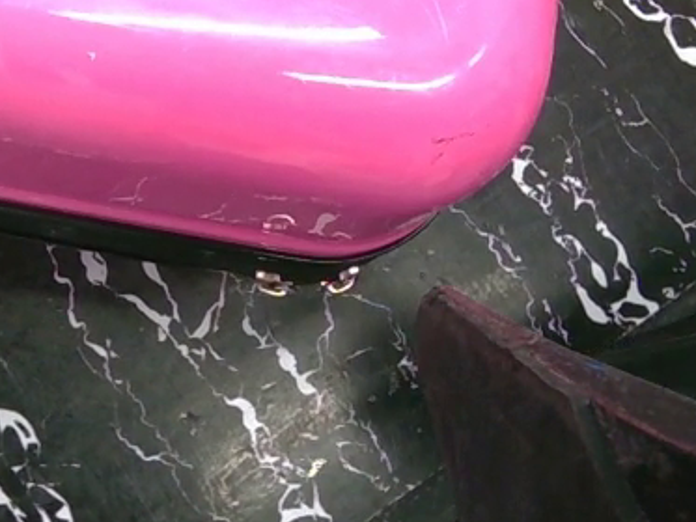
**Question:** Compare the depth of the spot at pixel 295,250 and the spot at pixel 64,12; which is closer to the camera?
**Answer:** The spot at pixel 64,12, I think.

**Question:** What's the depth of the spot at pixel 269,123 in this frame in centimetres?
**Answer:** Approximately 21 cm.

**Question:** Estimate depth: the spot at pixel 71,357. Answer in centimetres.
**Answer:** The spot at pixel 71,357 sits about 39 cm away.

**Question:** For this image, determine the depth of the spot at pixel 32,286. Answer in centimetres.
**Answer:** Maybe 39 cm.

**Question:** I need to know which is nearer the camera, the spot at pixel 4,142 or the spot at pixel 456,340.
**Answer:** Closer: the spot at pixel 456,340

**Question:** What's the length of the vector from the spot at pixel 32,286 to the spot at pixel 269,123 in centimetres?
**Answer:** Approximately 23 cm.

